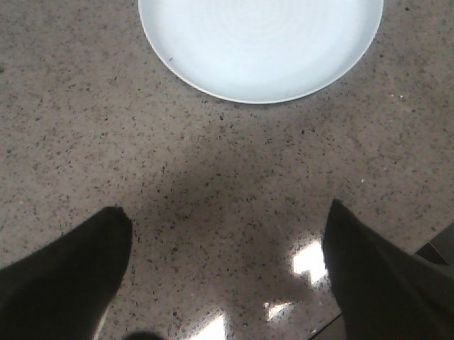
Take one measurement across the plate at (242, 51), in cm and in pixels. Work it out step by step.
Actual size ≈ 15.3 cm
Edge pixels: (154, 51), (365, 51)
Apparent size = 365 − 154 = 211 px
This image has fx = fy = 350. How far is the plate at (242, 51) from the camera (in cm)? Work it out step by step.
Distance = focal length × actual size ÷ apparent size = 350 × 15.3 ÷ 211 = 25.4 cm
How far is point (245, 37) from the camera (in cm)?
27.7
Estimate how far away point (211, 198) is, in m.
0.250
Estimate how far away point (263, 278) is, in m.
0.235
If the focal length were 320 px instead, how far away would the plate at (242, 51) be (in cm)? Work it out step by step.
Distance = focal length × actual size ÷ apparent size = 320 × 15.3 ÷ 211 = 23.2 cm
